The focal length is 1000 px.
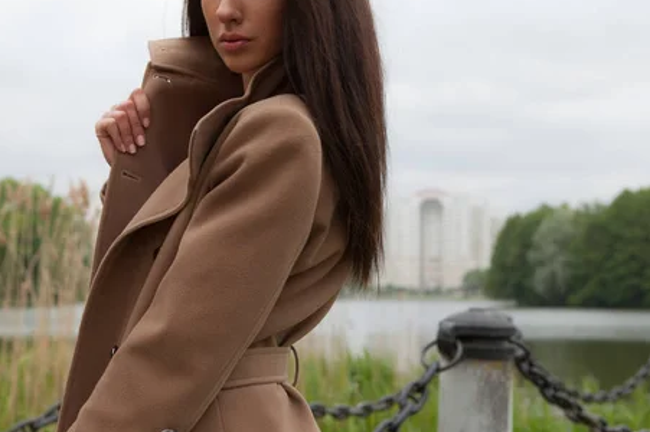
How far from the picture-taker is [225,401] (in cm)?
139

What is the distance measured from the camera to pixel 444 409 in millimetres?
2933

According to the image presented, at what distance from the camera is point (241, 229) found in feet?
4.37

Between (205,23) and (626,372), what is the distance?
35.2 feet

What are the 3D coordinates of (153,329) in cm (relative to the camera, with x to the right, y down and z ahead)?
(-23, 15, 131)

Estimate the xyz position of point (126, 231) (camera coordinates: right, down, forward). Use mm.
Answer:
(-281, 21, 1401)

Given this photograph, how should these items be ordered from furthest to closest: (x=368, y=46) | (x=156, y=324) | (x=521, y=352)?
(x=521, y=352) → (x=368, y=46) → (x=156, y=324)

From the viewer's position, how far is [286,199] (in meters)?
1.35

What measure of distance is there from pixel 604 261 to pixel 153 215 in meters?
29.9

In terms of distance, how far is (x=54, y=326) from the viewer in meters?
5.27

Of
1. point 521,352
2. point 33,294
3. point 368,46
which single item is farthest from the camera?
point 33,294

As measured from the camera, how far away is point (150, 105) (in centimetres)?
159

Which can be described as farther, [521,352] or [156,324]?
[521,352]

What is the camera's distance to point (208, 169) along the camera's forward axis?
1.42 m

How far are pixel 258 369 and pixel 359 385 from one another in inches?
188

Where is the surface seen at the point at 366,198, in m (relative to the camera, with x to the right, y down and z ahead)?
(0.06, -0.03, 1.53)

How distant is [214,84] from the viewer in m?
1.64

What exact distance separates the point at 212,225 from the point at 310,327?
30 centimetres

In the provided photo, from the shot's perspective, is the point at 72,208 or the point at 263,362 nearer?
the point at 263,362

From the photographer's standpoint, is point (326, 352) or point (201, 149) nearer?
point (201, 149)

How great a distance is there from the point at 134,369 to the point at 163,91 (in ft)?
1.63

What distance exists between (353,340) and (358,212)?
4.87 meters

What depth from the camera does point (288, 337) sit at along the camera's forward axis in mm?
1526
